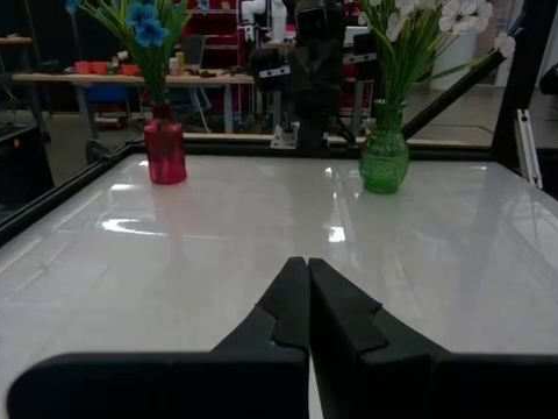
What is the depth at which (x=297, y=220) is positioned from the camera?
1.652 ft

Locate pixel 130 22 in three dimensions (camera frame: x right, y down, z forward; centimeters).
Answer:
(-16.9, -21.3, 42.7)

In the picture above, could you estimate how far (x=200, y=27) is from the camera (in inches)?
145.44

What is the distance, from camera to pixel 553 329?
0.319 metres

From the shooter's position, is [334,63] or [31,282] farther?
[334,63]

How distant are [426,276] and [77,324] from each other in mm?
336

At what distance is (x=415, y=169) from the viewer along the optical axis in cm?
69.6

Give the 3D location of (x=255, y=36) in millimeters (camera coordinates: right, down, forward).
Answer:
(-167, -1200, 2620)

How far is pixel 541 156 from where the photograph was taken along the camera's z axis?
2.364 feet

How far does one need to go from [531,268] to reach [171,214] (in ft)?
1.437

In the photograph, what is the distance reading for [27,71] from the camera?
2.971m

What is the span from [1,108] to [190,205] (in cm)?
409.3

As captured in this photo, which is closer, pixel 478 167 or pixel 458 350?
pixel 458 350

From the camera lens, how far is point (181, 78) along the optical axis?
8.997 ft

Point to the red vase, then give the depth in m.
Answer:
(164, 148), 0.590 m

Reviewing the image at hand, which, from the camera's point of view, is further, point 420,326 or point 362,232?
point 362,232

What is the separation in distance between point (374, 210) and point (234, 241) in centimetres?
21.1

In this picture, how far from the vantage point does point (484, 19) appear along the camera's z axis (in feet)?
1.325

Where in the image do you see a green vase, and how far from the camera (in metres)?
(384, 163), 0.573 metres
